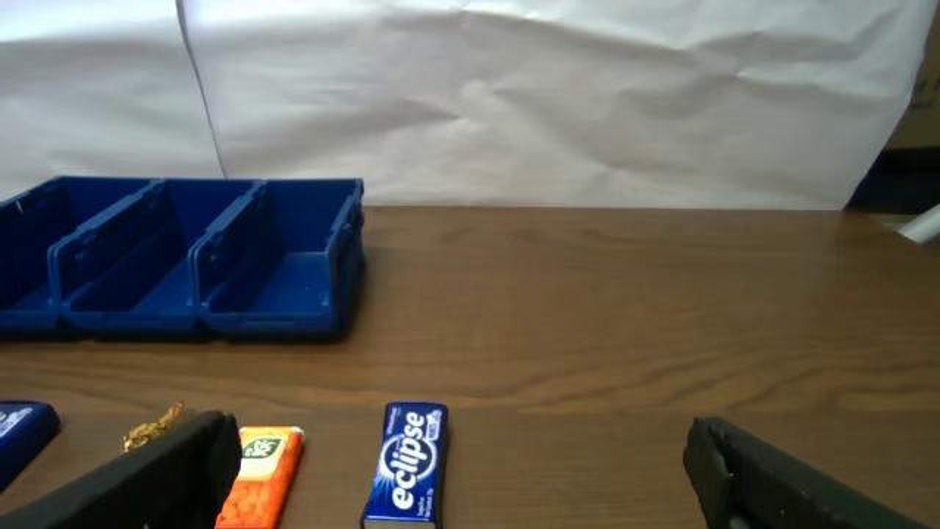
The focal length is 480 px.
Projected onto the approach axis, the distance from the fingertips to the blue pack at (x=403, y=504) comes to 0.08 m.
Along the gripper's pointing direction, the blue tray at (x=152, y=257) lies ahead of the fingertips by 0.31 m.
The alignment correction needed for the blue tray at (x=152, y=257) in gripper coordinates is 0.29 m left and 0.12 m down.
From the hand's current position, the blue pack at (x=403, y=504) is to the left.
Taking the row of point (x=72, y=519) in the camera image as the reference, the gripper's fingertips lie above it.
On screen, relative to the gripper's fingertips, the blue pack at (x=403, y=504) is lower.
